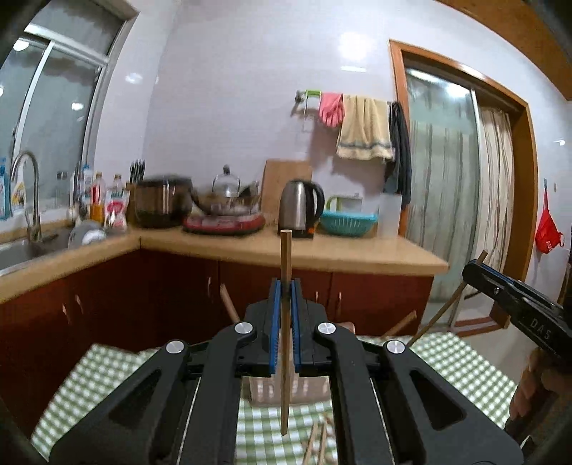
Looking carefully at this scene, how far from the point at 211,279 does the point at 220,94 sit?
112.6cm

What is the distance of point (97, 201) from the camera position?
0.79 metres

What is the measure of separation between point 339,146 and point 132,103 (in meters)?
1.41

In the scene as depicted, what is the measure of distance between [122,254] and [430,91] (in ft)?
7.07

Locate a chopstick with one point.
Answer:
(285, 322)

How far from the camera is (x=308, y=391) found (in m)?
0.30

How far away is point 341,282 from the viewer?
65.3cm

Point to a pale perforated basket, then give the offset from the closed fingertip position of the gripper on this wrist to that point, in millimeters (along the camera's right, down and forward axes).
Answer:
(271, 392), offset (-25, 232, 163)

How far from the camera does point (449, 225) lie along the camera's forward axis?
4.397 ft

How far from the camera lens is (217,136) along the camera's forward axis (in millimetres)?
1199

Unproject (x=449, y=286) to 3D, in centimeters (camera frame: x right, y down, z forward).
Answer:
(132.8, 45.4, 139.3)

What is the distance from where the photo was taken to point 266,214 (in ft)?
3.82

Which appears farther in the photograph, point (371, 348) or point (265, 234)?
point (265, 234)

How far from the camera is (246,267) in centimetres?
68.5

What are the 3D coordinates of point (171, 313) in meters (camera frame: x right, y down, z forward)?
(-0.472, 0.340, 0.771)

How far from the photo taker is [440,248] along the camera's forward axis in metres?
1.38

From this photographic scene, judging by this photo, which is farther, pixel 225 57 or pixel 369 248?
pixel 225 57

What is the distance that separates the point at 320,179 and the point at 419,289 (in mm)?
769

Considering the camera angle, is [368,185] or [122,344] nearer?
[122,344]
